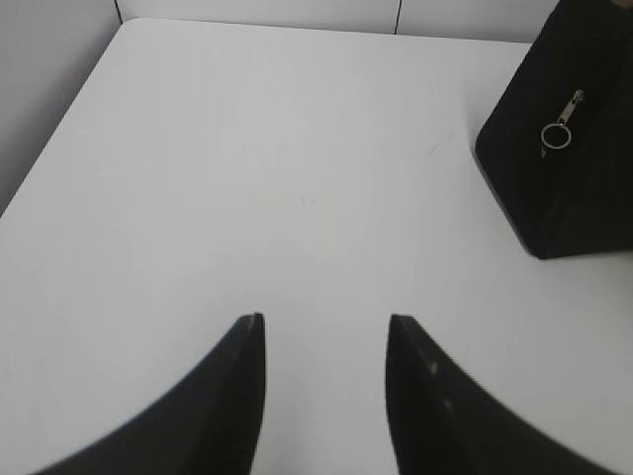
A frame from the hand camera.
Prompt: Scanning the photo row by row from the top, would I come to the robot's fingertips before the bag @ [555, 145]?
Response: No.

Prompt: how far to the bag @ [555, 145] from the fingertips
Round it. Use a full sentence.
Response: Measured from the fingertips, the bag @ [555, 145] is 0.37m away.

